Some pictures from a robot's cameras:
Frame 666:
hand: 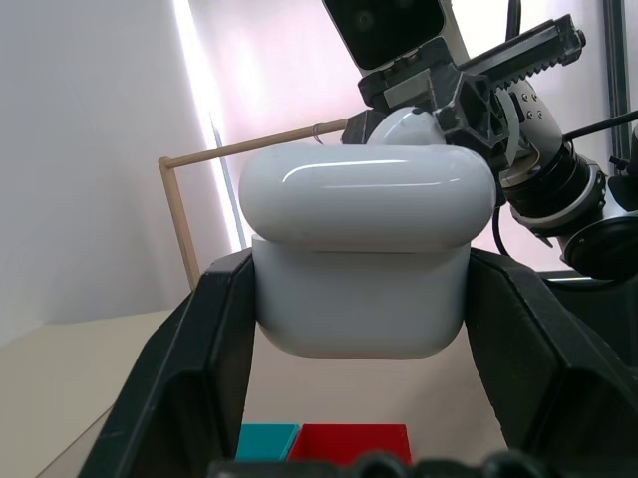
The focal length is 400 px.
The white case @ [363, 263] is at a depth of 3 in.
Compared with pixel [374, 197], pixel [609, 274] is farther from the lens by 9 in.
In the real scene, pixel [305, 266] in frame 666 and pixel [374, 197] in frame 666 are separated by 1 in, point to point.
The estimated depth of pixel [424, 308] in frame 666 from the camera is 3 in.
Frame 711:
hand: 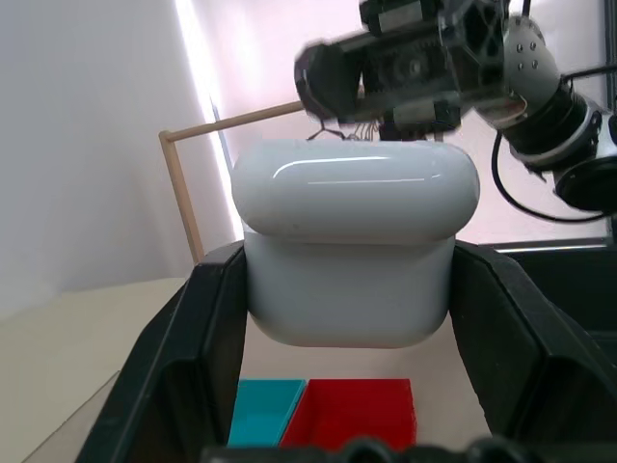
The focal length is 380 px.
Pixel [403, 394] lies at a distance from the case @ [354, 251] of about 8 in.
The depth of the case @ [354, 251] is 3 in.
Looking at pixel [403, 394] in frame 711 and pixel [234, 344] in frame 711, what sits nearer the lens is pixel [234, 344] in frame 711.
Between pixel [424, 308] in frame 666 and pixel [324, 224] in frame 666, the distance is 1 in.
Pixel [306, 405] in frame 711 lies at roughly 11 in from the camera.
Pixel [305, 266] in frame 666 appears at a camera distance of 3 in.
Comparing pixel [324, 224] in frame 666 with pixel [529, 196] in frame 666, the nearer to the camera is pixel [324, 224] in frame 666.
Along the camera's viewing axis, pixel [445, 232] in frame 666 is 3 in out.
